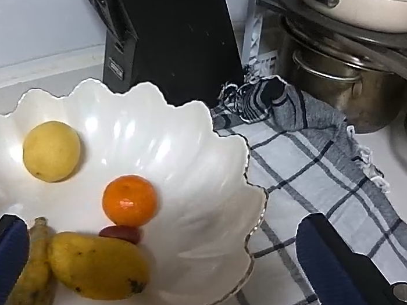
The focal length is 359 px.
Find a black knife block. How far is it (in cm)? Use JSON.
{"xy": [163, 8], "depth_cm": 34.0}
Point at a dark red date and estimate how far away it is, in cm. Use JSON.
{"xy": [121, 233], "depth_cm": 27.6}
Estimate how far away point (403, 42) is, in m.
0.33
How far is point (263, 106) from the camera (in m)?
0.41
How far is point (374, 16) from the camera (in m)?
0.34
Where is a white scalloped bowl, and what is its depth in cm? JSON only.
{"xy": [216, 182], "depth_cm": 30.6}
